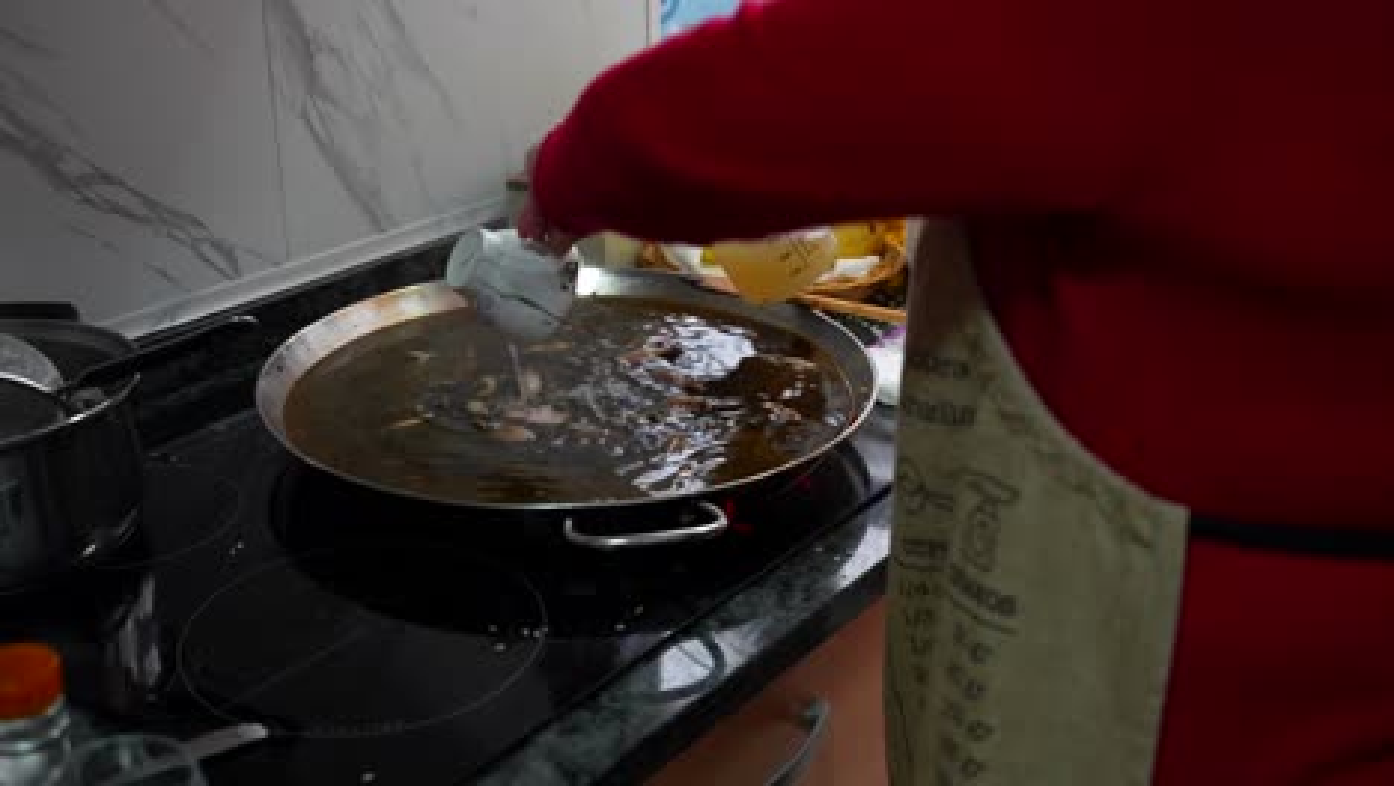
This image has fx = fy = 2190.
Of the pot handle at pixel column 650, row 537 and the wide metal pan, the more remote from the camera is the wide metal pan.
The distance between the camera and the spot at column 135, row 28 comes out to 4.8 feet.
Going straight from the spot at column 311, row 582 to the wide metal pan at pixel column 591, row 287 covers 1.4 feet.
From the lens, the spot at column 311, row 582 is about 4.4 feet away.
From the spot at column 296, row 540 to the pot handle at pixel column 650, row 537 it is 0.8 feet.
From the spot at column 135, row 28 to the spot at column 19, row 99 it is 0.3 feet.
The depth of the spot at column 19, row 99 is 4.7 feet.
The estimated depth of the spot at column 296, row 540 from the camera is 4.5 feet.
